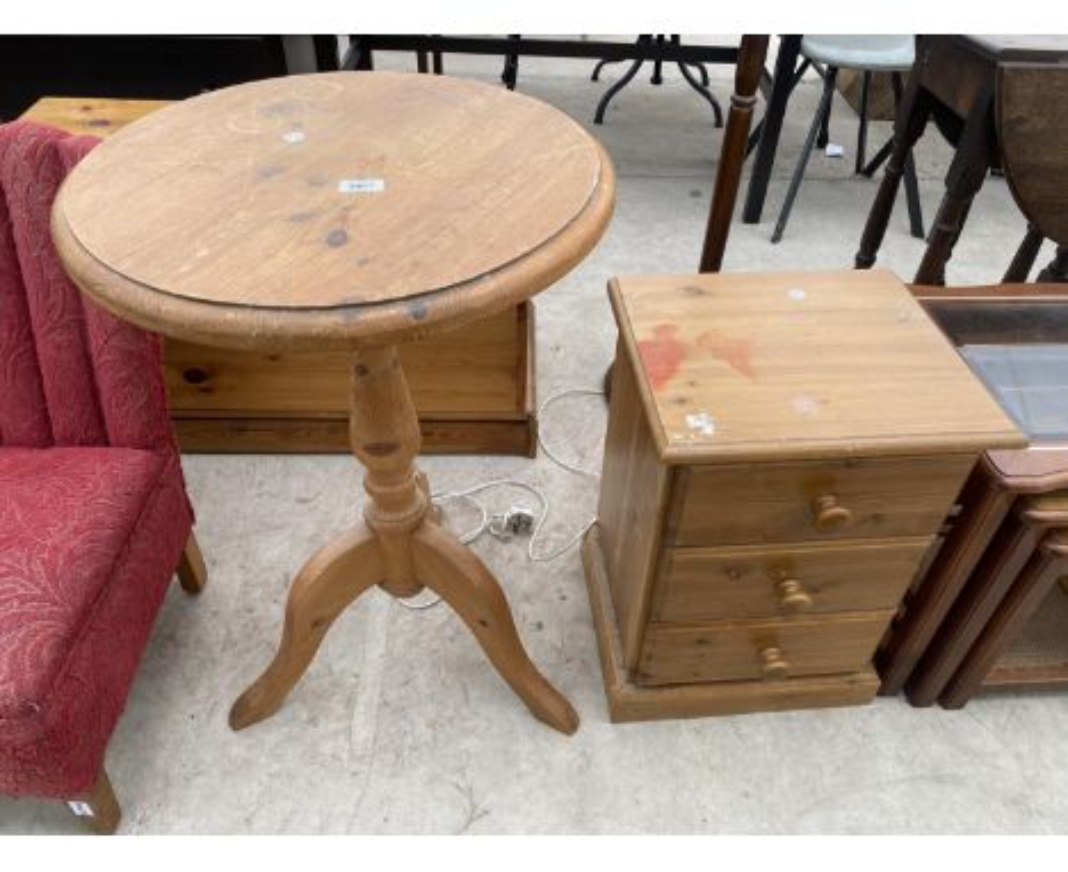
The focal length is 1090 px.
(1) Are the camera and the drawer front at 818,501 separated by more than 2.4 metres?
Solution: no
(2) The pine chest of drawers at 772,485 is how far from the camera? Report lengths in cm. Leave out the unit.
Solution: 120.4
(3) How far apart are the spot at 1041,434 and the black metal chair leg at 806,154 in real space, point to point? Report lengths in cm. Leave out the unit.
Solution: 150.1
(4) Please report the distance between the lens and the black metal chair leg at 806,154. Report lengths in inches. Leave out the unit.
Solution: 103.4
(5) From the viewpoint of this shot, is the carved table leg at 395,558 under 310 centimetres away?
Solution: yes
